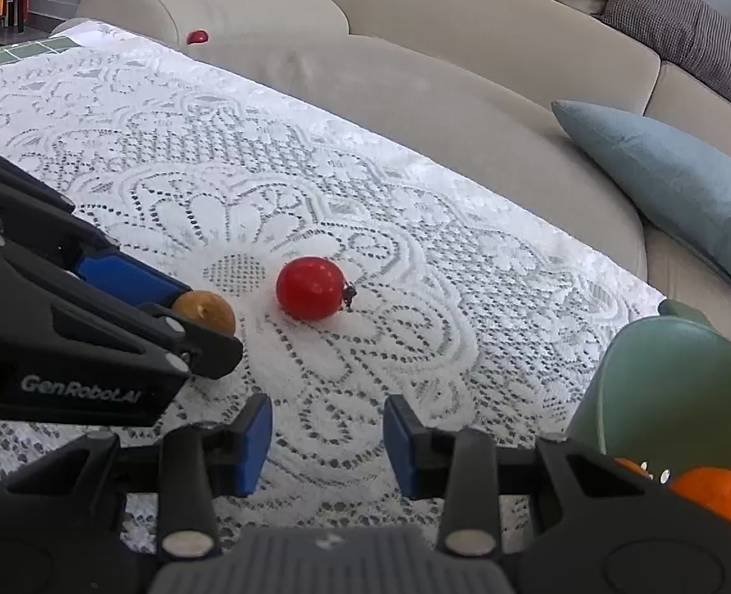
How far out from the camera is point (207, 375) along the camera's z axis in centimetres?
16.9

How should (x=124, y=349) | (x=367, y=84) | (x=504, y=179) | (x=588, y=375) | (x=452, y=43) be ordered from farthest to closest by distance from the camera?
(x=452, y=43) > (x=367, y=84) > (x=504, y=179) > (x=588, y=375) > (x=124, y=349)

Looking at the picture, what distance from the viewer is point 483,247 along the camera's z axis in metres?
0.350

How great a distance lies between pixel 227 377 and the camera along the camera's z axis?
0.628ft

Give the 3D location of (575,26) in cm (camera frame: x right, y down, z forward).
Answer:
(52.0, -64.5, 95.0)

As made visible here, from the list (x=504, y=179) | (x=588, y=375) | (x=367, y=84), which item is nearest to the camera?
(x=588, y=375)

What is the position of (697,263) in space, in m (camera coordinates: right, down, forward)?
(0.444, -0.042, 0.530)

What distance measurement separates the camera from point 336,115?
1.649ft

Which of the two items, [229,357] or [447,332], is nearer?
[229,357]

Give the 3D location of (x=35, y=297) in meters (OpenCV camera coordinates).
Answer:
(-0.066, 0.000, 0.081)

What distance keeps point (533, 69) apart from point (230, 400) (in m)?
1.090

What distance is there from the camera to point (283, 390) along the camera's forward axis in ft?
0.645

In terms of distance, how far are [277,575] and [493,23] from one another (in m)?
1.221

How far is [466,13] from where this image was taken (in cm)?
101.5

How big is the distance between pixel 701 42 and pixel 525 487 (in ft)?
4.228

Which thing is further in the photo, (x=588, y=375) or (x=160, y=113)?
(x=160, y=113)

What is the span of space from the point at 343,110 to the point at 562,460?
502 mm

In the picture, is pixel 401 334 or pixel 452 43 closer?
pixel 401 334

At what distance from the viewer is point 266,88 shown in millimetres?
496

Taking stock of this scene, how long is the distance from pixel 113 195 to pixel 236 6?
0.719m

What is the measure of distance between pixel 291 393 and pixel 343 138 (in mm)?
302

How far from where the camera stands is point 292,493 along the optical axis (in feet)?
0.528

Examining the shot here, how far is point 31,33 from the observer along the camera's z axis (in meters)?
1.774
